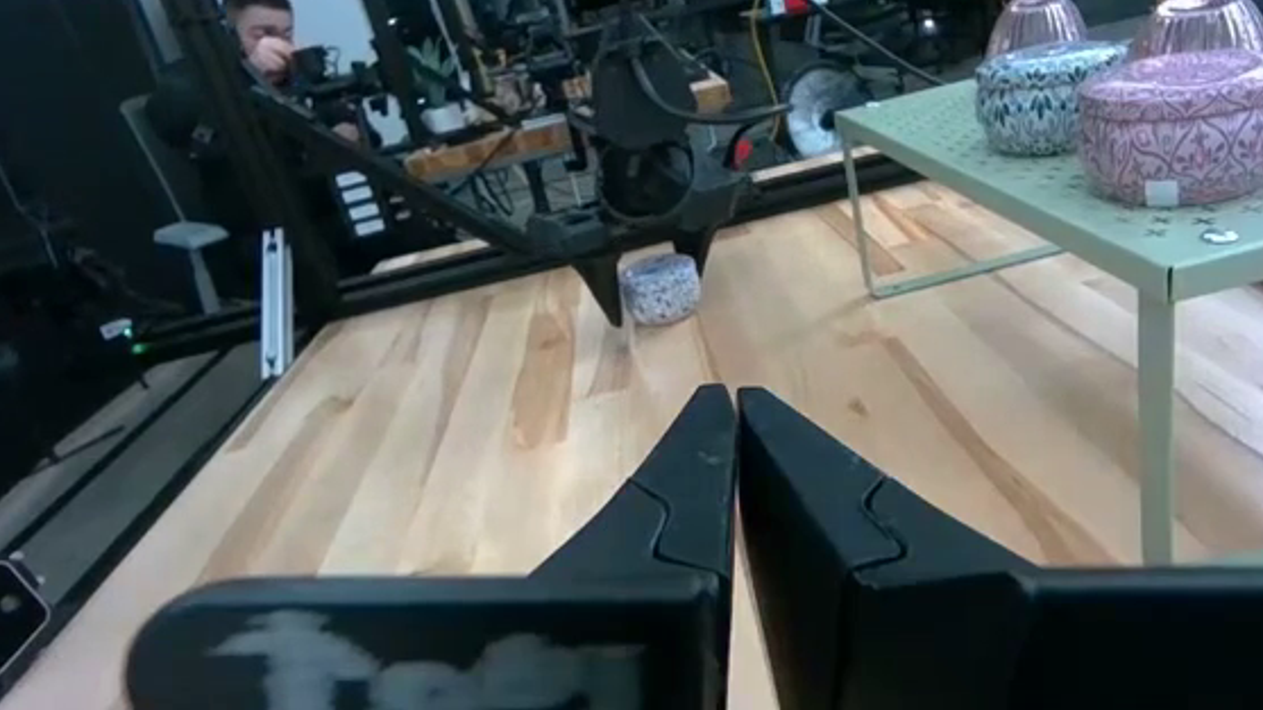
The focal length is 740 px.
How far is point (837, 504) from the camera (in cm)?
7.0
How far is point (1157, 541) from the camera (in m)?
0.26
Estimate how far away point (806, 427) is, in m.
0.09
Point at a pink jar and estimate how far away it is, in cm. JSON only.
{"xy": [1187, 114], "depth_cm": 22.5}
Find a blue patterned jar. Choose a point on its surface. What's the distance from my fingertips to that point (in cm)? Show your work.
Where the fingertips would meet: pixel (749, 429), depth ≈ 10.9 cm
Blue patterned jar: pixel (1030, 78), depth ≈ 30.6 cm
Ahead = object depth - fingertip depth = 30.6 - 10.9 = 19.7 cm
Right of the fingertips ≈ 13.7 cm
Down from the fingertips ≈ -11.3 cm
Distance = √(ahead² + right² + down²) = √(19.7² + 13.7² + (-11.3)²) = 26.5 cm
